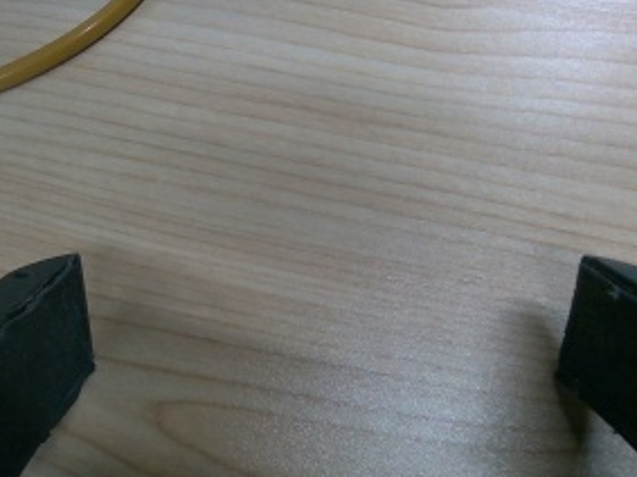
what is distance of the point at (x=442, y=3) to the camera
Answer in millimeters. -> Approximately 179 mm.
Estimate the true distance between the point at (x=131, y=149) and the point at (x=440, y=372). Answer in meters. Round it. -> Approximately 0.11 m.
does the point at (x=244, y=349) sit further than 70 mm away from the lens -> Yes.
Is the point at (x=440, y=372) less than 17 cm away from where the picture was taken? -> Yes.
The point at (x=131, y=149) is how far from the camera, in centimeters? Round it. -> Approximately 15 cm.
